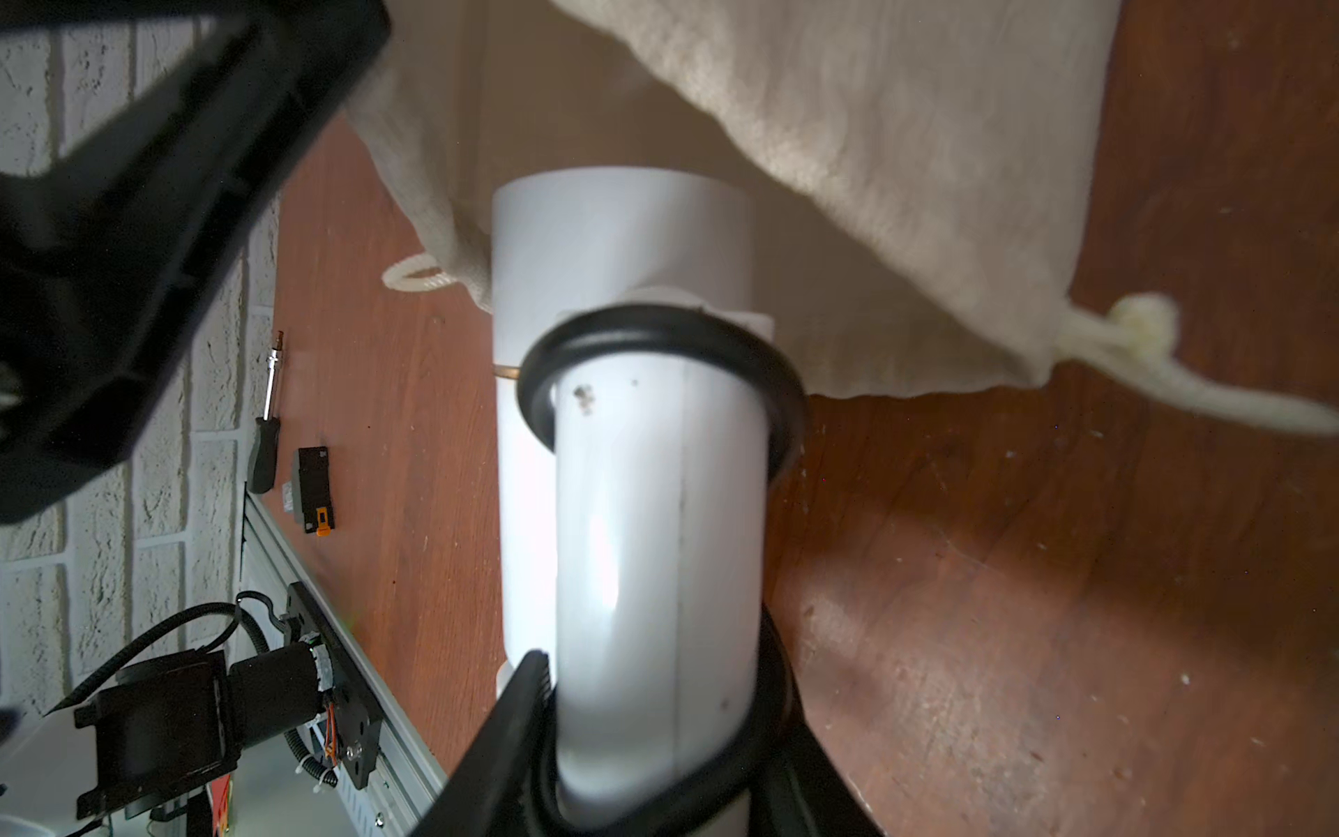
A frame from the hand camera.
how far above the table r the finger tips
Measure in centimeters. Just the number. 7.9
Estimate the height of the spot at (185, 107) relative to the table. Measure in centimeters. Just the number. 13.7
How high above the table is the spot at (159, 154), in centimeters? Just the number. 14.0
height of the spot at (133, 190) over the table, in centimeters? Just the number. 14.3
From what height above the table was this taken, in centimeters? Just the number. 15.2
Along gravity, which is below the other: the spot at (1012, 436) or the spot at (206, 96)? spot at (1012, 436)
